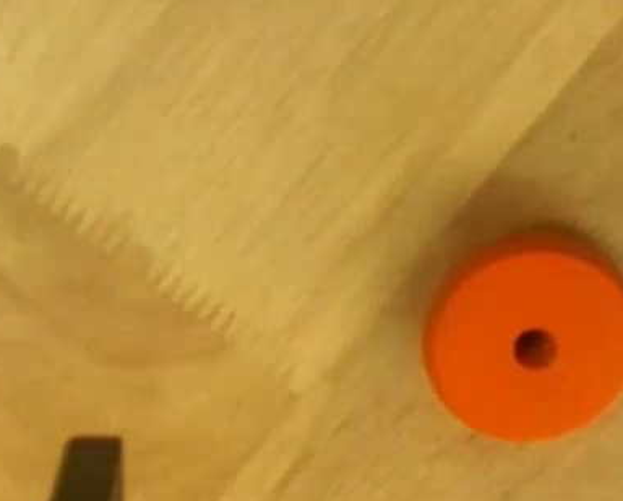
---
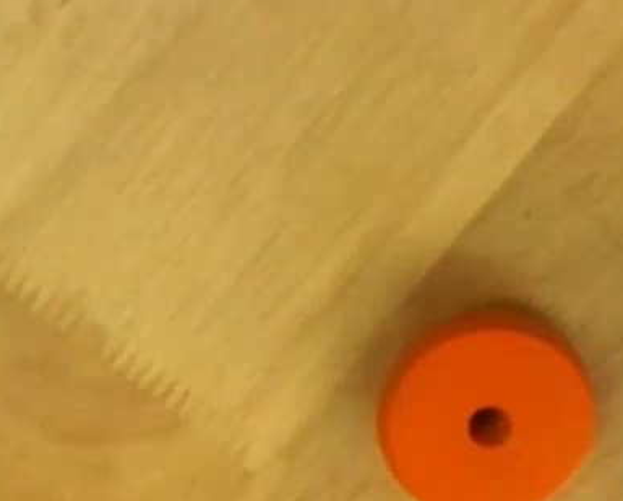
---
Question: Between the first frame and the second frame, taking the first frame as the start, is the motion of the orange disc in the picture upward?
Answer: No.

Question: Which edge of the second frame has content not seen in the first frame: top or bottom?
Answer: Top.

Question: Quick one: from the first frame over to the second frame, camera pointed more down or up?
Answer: Up.

